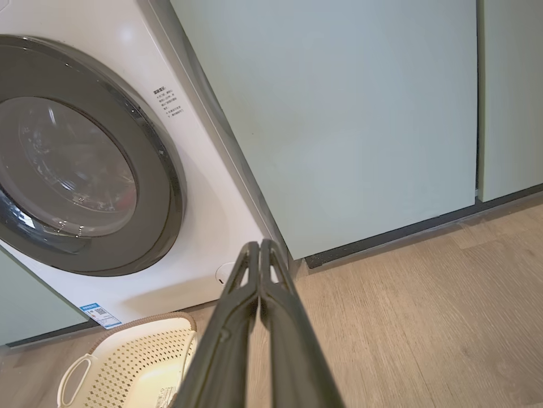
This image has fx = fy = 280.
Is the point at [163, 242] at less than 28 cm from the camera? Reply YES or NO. NO
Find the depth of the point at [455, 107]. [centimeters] 49.9 cm
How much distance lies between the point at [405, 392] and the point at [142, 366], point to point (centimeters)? 59.0 cm
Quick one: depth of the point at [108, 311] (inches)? 31.0 in
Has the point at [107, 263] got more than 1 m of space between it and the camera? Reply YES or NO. NO
